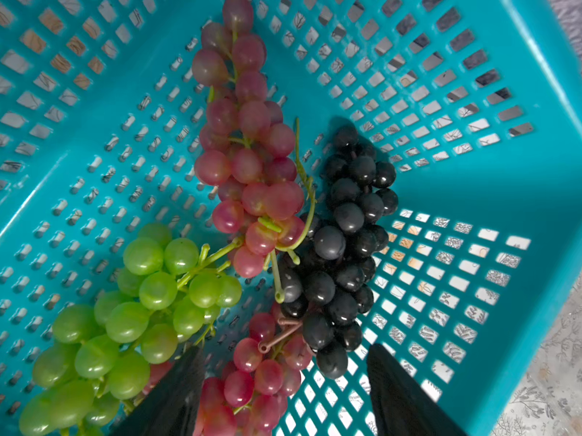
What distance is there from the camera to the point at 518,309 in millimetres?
118

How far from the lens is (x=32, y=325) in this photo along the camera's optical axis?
0.142m

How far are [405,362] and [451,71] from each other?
0.494 ft

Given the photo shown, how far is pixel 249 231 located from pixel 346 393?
0.355 feet

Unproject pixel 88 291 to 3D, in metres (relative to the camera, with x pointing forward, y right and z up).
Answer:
(0.147, -0.125, -0.043)

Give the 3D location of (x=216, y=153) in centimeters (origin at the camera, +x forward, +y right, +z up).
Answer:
(13.7, -4.2, 3.4)

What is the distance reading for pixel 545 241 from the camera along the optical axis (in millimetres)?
125

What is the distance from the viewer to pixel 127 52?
135mm

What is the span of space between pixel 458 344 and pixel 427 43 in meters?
0.141

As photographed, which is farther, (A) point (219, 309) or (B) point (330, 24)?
(A) point (219, 309)

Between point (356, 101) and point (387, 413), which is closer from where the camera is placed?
point (387, 413)

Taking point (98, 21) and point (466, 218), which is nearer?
point (98, 21)

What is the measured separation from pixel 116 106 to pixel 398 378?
185mm

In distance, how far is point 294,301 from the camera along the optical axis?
152 millimetres

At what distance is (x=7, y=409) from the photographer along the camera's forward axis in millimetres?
140

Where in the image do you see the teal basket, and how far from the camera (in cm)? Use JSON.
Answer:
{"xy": [553, 158], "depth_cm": 12.5}

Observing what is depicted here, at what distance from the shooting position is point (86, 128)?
137 millimetres

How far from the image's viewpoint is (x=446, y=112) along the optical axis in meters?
0.140
